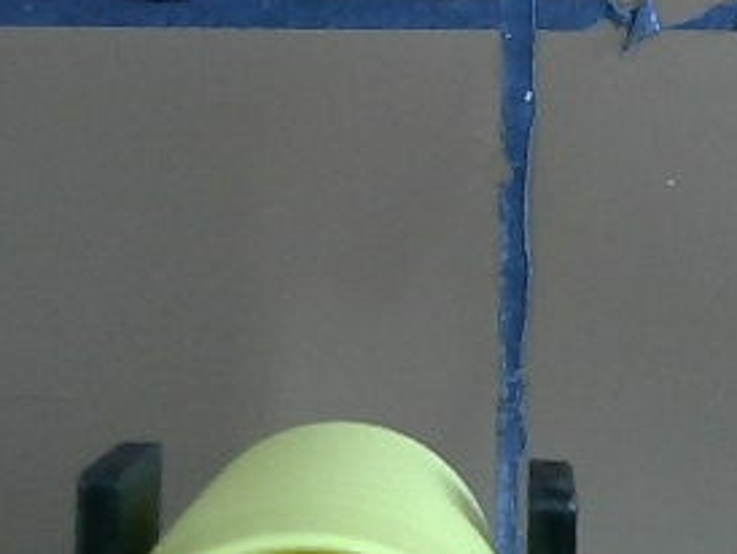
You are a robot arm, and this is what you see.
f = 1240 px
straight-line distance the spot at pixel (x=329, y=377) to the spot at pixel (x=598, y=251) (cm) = 8.5
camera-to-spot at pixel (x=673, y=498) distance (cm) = 36.4
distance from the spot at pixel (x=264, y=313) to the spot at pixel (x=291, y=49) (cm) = 7.6
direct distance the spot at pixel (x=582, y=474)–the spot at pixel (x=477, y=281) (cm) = 6.5
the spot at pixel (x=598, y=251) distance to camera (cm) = 34.6
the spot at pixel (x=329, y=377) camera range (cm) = 36.4
